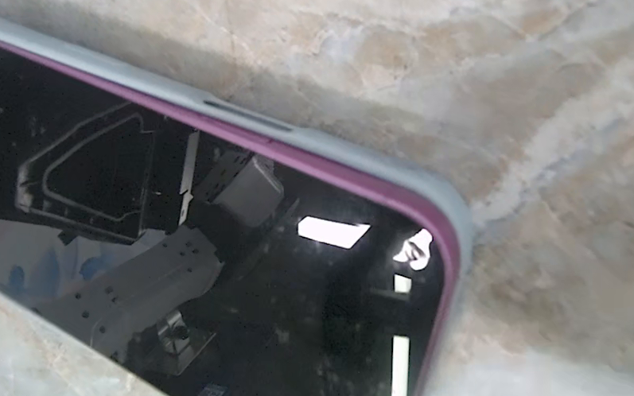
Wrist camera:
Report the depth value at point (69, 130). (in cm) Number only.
13.5
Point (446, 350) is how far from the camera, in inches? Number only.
4.8
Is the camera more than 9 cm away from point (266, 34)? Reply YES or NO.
YES.
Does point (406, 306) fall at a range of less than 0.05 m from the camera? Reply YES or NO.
NO.
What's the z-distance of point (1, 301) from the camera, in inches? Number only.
7.4
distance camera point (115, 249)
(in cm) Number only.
14.2
